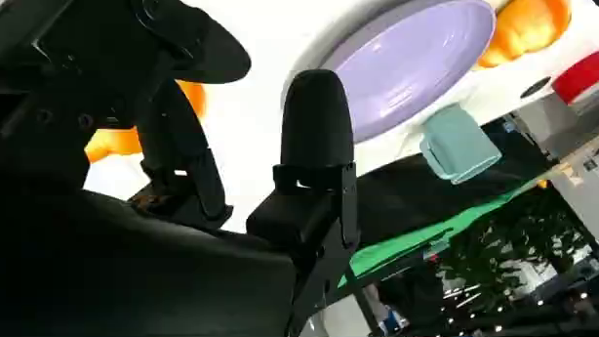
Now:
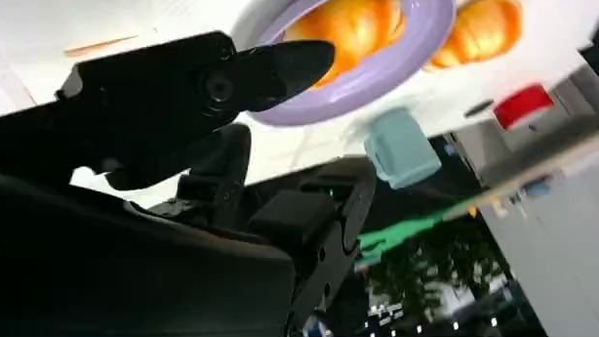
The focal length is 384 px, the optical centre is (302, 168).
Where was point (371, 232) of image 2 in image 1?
[436, 223]
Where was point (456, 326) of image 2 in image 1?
[540, 303]
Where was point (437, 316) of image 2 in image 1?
[518, 295]
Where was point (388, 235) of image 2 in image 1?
[455, 223]
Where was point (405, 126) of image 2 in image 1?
[460, 126]
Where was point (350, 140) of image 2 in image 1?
[405, 141]
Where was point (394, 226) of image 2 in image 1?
[460, 214]
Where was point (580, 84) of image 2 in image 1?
out of view
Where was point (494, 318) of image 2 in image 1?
[583, 292]
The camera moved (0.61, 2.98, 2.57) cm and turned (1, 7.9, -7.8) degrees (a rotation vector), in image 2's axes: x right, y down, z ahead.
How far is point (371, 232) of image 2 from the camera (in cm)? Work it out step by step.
Same point in image 1: (436, 223)
Lens distortion: small
With the camera's turn undone = (436, 223) rotated by (-1, -7.9, 7.8) degrees = (371, 241)
Shift in y = 241 - 232 = 9 px, too small to triangulate
Estimated depth ≈ 101.4 cm
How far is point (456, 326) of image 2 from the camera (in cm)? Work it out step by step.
Same point in image 1: (540, 303)
Lens distortion: small
With the camera's turn undone = (540, 303) rotated by (-1, -7.9, 7.8) degrees = (454, 327)
Shift in x = 454 - 456 = -2 px, too small to triangulate
Estimated depth ≈ 439.1 cm
